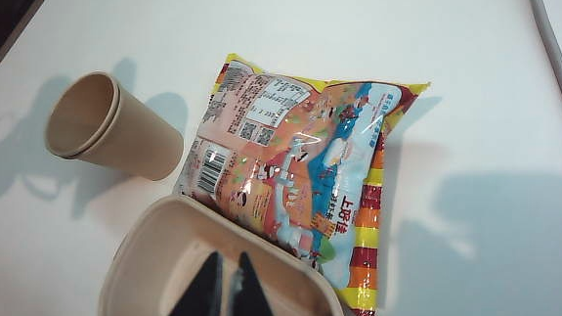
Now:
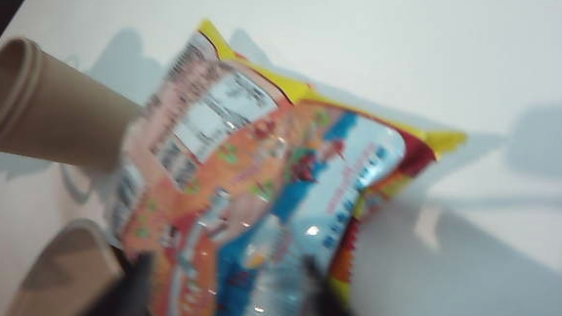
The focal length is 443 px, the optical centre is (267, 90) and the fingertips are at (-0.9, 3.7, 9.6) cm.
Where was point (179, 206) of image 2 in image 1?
[268, 153]
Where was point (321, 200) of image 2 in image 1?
[363, 124]
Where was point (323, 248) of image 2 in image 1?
[369, 147]
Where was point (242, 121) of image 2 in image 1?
[294, 102]
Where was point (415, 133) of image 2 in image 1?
[404, 85]
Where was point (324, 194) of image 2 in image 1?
[365, 121]
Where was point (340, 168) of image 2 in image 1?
[369, 108]
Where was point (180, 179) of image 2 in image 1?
[261, 140]
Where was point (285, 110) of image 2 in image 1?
[315, 95]
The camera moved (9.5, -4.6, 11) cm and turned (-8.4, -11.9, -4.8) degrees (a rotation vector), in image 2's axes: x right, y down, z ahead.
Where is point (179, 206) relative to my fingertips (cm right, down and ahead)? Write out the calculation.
Same point in image 1: (268, 153)
Lens distortion: small
With the camera's turn undone = (268, 153) rotated by (8.4, 11.9, 4.8) degrees = (358, 92)
Shift in x = 358 − 179 = 179 px
Pixels from centre = 358 − 267 = 91 px
Depth = (focal length × move right − pixels from centre × move ahead) ÷ shift = (443 × 9.5 − 91 × 11) ÷ 179 = (4208.5 − 1001) ÷ 179 = 3207.5 ÷ 179 = 17.9 cm
Right of the camera = (x − centre x) × depth ÷ focal length = (179 − 267) × 17.9 ÷ 443 = -3.6 cm
Down from the camera = (y − centre y) × depth ÷ focal length = (206 − 90) × 17.9 ÷ 443 = 4.7 cm
From the fingertips = (right, down, depth) − fingertips = (-3.6, 4.7, 17.9) − (-0.9, 3.7, 9.6) = (-2.7, 1.0, 8.3) cm
If I closed now, would that point be between the fingertips? no
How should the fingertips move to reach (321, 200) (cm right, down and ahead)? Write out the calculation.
Same point in image 1: (363, 124)
Lens distortion: small
With the camera's turn undone = (363, 124) rotated by (8.4, 11.9, 4.8) degrees = (464, 71)
Shift in x = 464 − 321 = 143 px
Pixels from centre = 464 − 267 = 197 px
Depth = (focal length × move right − pixels from centre × move ahead) ÷ shift = (443 × 9.5 − 197 × 11) ÷ 143 = (4208.5 − 2167) ÷ 143 = 2041.5 ÷ 143 = 14.3 cm
Right of the camera = (x − centre x) × depth ÷ focal length = (321 − 267) × 14.3 ÷ 443 = 1.7 cm
Down from the camera = (y − centre y) × depth ÷ focal length = (200 − 90) × 14.3 ÷ 443 = 3.6 cm
From the fingertips = (right, down, depth) − fingertips = (1.7, 3.6, 14.3) − (-0.9, 3.7, 9.6) = (2.6, -0.1, 4.7) cm
If I closed now, would that point be between the fingertips? no
